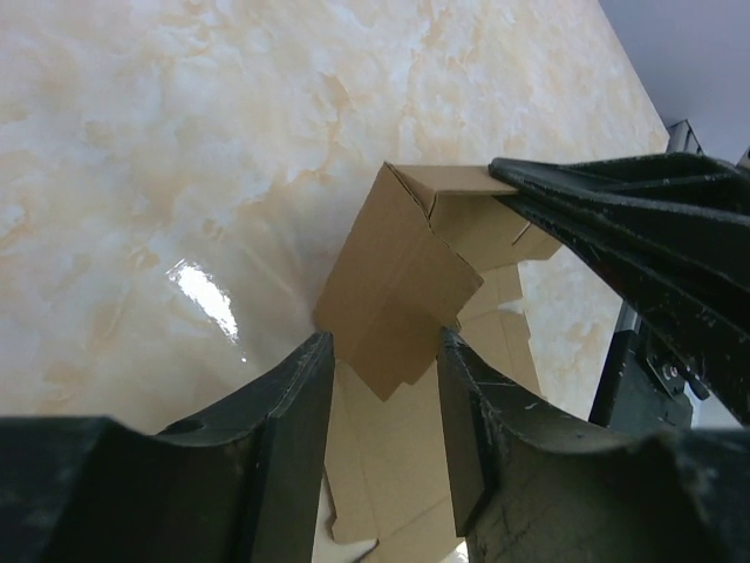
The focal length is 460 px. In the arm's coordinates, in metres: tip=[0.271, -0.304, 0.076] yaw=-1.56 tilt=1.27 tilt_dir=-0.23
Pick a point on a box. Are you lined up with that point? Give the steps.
Box: at (434, 249)
Going straight down, the gripper lands at: (298, 364)
Error right in the image ≈ 0.005 m
Error up in the image ≈ 0.027 m
Image right, in the arm's axes = (cos(yaw), sin(yaw)) = (cos(-1.56), sin(-1.56)) = (0.011, -1.000)
Image up, in the arm's axes = (-sin(yaw), cos(yaw)) = (1.000, 0.011)
Move = error right * image right + error up * image up = 0.005 * (0.011, -1.000) + 0.027 * (1.000, 0.011) = (0.027, -0.005) m
Target = tip + move = (0.271, -0.304) + (0.027, -0.005) = (0.298, -0.309) m
Distance to move = sqrt(0.027^2 + (-0.005)^2) = 0.027 m
Lined up (within 0.02 m)? 0.027 >= 0.02, so no
